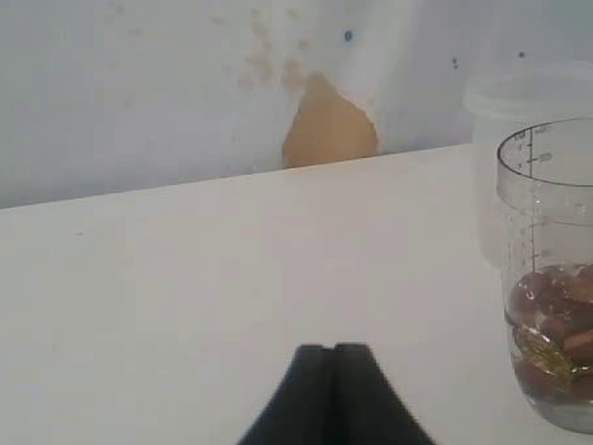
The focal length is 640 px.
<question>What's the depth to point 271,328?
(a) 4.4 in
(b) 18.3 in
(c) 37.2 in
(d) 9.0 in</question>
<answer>b</answer>
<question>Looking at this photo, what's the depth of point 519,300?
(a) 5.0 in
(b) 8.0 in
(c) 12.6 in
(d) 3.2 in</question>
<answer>c</answer>
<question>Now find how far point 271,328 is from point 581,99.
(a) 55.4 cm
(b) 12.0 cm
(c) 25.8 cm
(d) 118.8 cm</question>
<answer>c</answer>
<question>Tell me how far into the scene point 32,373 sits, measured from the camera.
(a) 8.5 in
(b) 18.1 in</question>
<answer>b</answer>
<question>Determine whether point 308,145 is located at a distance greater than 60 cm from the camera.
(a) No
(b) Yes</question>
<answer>b</answer>
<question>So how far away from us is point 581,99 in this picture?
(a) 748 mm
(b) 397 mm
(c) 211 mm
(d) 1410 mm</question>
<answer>b</answer>
